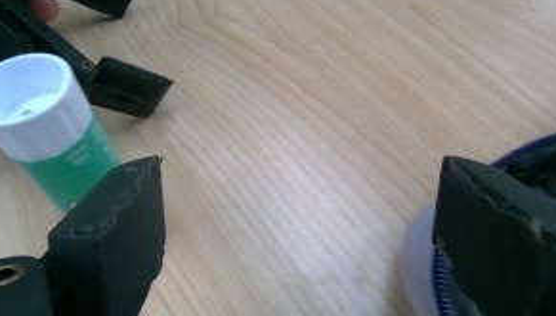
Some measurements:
Q: what depth is point (358, 169) at
A: Around 0.20 m.
Q: Say how much deeper point (392, 4) sits than point (476, 77).
A: Looks like 0.04 m.
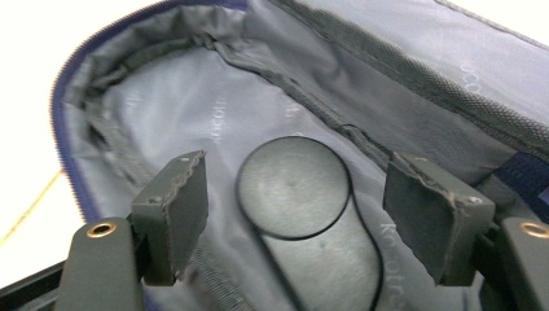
Q: what depth is point (479, 227) at
A: Around 0.06 m.
Q: Say how much deeper point (27, 158) sits than point (79, 253).
A: Looks like 0.12 m.
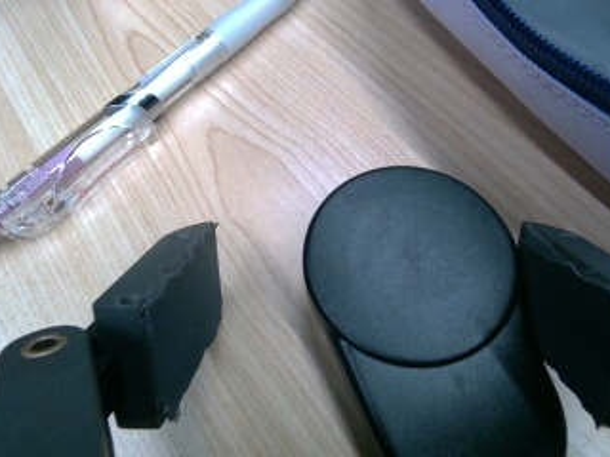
Q: what depth is point (122, 398) at
A: Around 0.07 m.
Q: Say how much deeper point (191, 54) sits than point (174, 425).
A: Looks like 0.04 m.
